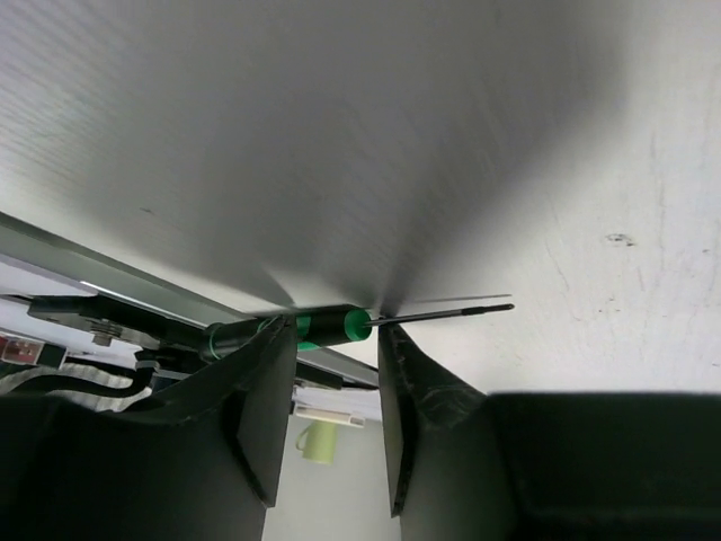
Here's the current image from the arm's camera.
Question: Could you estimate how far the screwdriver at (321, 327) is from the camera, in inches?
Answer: 6in or so.

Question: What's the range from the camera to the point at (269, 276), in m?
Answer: Maybe 0.12m.

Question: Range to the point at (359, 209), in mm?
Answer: Approximately 78mm.

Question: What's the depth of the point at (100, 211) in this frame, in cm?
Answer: 10cm or so.

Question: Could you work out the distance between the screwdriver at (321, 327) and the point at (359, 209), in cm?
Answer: I get 7cm.

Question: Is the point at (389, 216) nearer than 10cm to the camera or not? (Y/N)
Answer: Y

